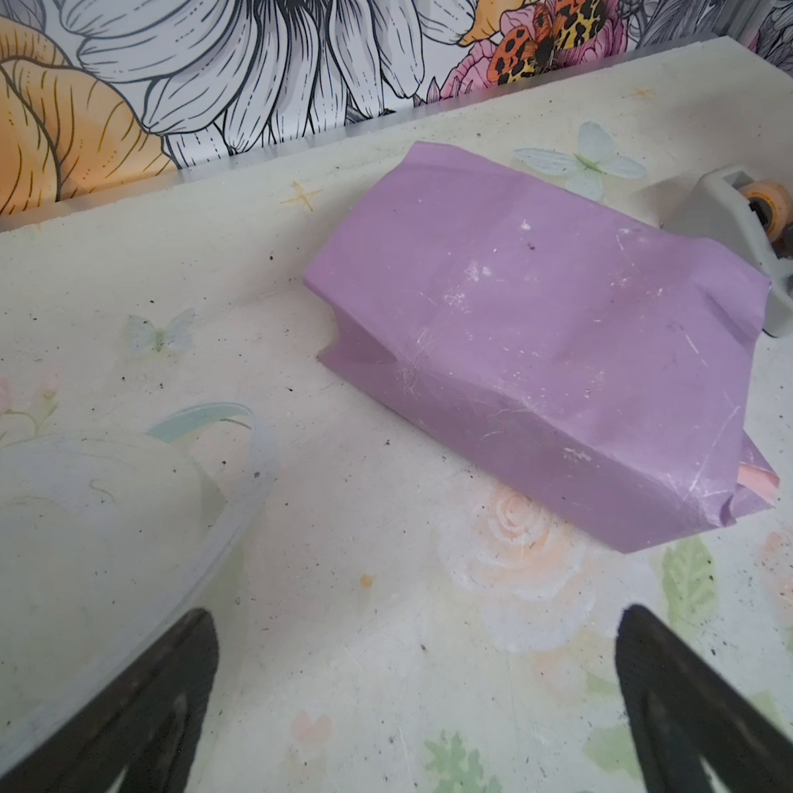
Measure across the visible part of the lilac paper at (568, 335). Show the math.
Physical size ≈ 14.9 cm
Endpoints: (487, 470), (638, 221)
Apparent size = √((638 − 487)² + (470 − 221)²) = 291 px
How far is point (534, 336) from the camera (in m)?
0.20
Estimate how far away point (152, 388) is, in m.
0.26
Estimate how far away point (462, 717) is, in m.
0.20
